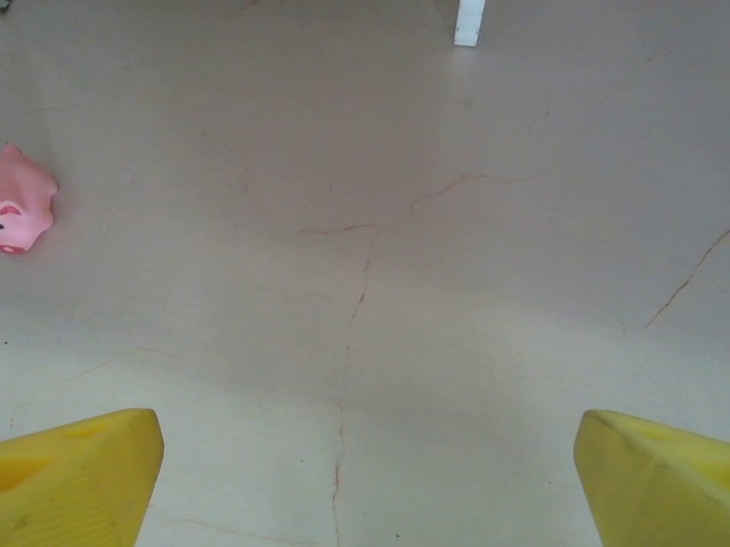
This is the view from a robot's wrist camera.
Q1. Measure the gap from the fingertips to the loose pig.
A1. approx. 20cm

